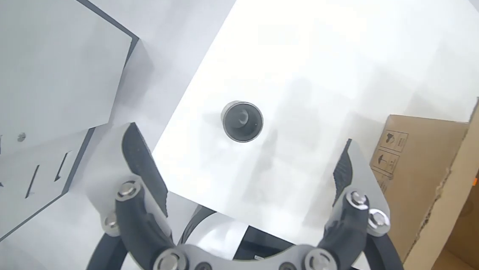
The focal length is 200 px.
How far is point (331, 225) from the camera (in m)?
0.079
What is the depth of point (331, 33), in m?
0.329
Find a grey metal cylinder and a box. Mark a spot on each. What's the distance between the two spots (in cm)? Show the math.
Grey metal cylinder: at (241, 118), depth ≈ 25.7 cm
Box: at (429, 176), depth ≈ 26.2 cm
Offset across the image ≈ 26.5 cm
Depth offset = 26.2 - 25.7 = 0.5 cm
Total distance = √(offset across the image² + depth offset²) = √(26.5² + 0.5²) = 26.5 cm
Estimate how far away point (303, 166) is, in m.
0.358
